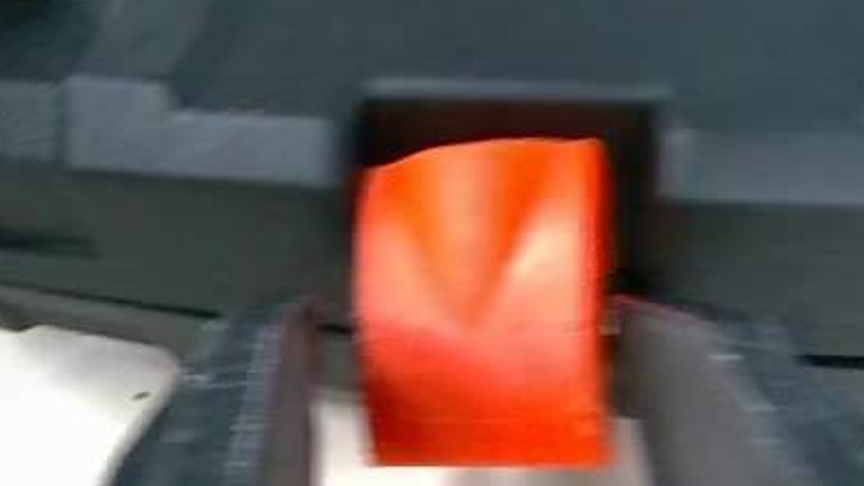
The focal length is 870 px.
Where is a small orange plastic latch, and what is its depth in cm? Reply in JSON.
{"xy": [481, 249], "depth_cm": 9.2}
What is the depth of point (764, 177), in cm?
9.3
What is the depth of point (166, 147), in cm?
10.7
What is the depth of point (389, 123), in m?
0.106
